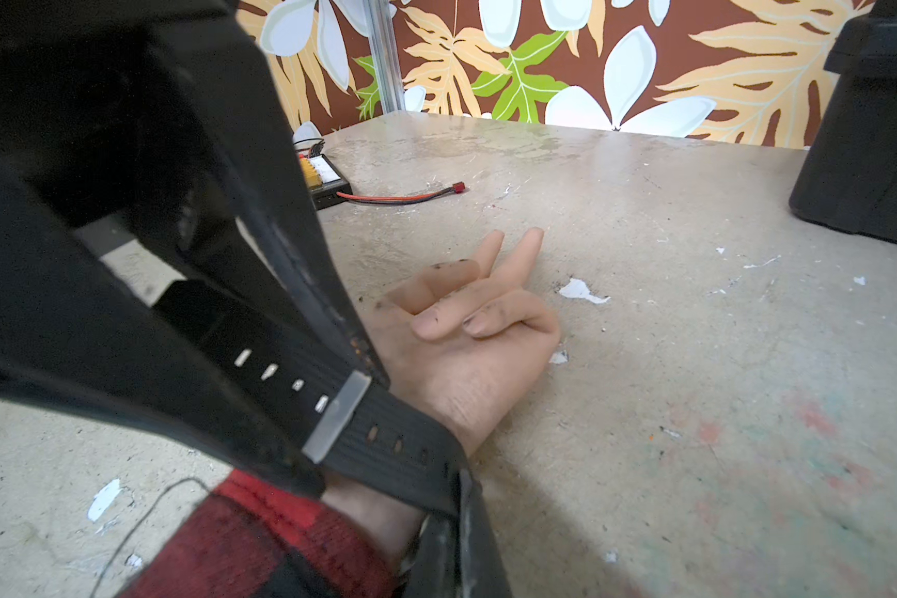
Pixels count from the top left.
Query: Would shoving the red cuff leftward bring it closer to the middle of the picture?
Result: No
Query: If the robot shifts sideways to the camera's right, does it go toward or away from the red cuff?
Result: Away from
